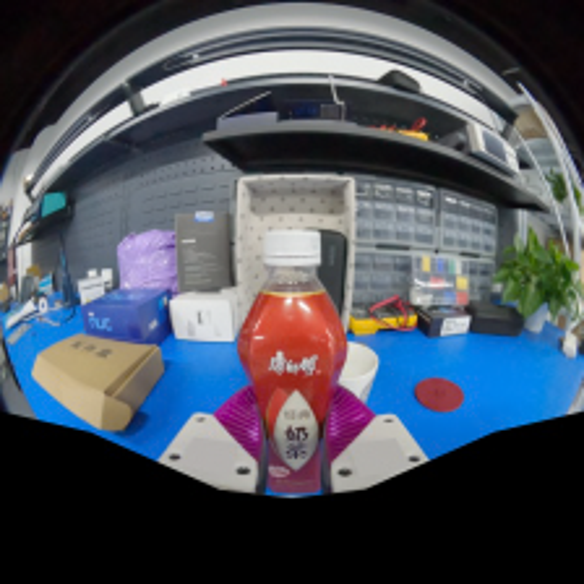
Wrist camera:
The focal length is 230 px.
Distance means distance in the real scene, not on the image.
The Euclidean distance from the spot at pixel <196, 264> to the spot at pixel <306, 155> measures 42 cm.
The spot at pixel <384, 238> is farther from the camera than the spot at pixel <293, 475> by 44 cm.
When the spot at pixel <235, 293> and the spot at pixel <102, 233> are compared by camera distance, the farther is the spot at pixel <102, 233>.
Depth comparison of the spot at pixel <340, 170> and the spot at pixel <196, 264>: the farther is the spot at pixel <340, 170>.
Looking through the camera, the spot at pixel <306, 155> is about 55 cm away.
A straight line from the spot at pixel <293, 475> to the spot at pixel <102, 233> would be 116 cm long.
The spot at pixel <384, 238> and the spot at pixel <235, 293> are 40 cm apart.
